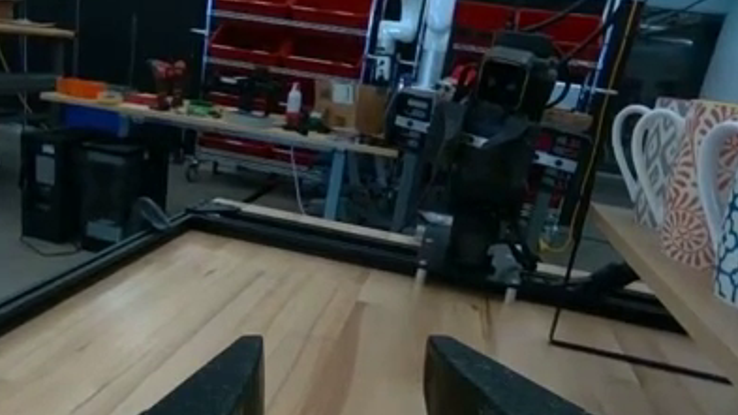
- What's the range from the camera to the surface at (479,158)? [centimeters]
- 57.2 centimeters.
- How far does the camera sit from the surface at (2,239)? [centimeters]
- 308.6 centimeters.
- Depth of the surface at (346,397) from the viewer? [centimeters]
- 46.9 centimeters.
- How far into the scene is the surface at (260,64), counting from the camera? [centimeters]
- 405.7 centimeters.
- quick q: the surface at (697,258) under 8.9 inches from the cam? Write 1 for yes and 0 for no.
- 0
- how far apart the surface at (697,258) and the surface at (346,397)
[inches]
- 10.4 inches.
